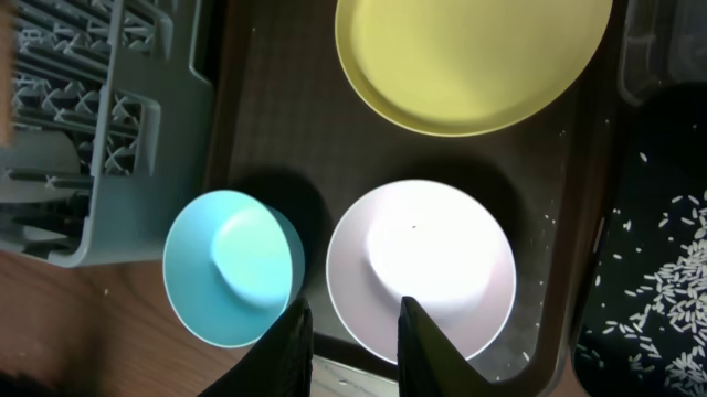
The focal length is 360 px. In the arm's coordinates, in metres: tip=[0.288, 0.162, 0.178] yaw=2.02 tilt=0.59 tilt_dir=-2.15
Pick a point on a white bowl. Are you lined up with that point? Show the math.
White bowl: pixel (421, 247)
Where the gripper would land: (429, 259)
Error right in the picture ≈ -0.007 m
Error up in the picture ≈ 0.009 m
Picture right, in the arm's axes = (cos(yaw), sin(yaw)) = (cos(2.02), sin(2.02)) = (-0.434, 0.901)
Picture up, in the arm's axes = (-sin(yaw), cos(yaw)) = (-0.901, -0.434)
Move = error right · picture right + error up · picture up = -0.007 · (-0.434, 0.901) + 0.009 · (-0.901, -0.434) = (-0.005, -0.010) m
New position = tip + move = (0.288, 0.162) + (-0.005, -0.010) = (0.283, 0.152) m
Length of the move = √((-0.005)² + (-0.010)²) = 0.011 m
Lined up (within 0.02 m)? 0.011 < 0.02, so yes
